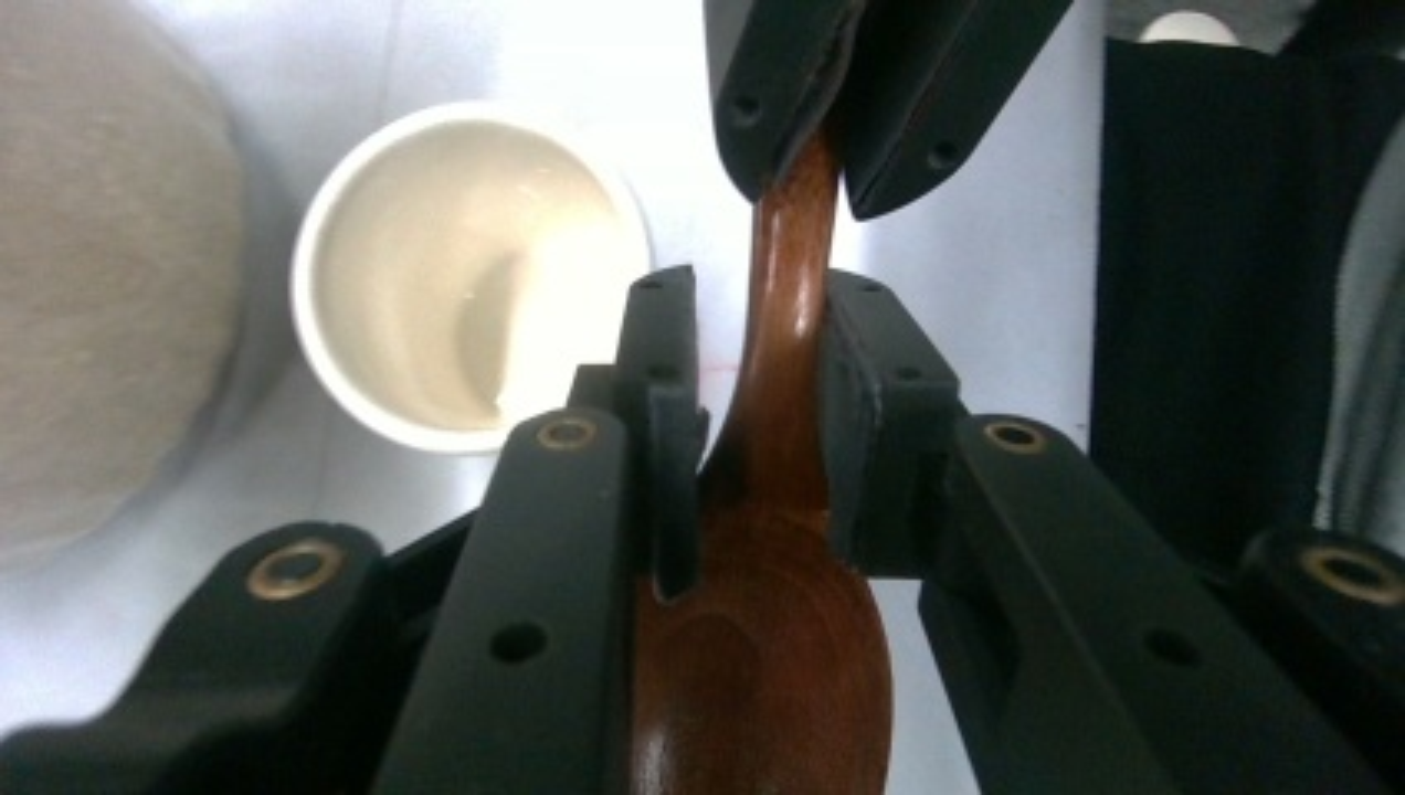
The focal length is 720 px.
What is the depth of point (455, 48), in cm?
20.5
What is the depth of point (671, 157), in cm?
20.0
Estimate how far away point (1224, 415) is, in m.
0.24
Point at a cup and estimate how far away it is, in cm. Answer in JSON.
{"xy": [472, 256], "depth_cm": 17.3}
